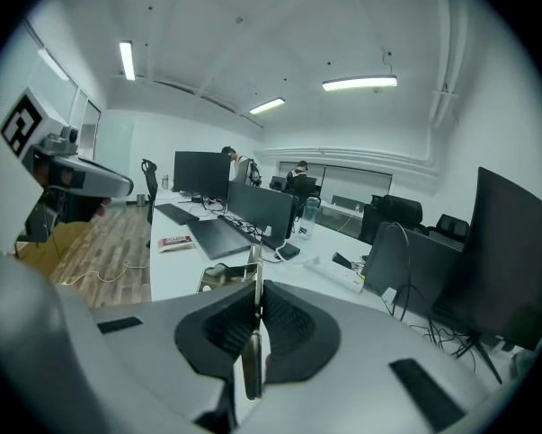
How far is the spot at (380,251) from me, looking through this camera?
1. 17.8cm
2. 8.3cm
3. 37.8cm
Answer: 3
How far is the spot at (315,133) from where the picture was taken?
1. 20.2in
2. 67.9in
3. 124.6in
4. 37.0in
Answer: 3
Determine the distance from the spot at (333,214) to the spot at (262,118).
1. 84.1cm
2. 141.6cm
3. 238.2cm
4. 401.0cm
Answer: 4
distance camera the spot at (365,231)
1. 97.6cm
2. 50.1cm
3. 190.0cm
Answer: 1
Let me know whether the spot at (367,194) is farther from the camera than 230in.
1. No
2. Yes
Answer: 1
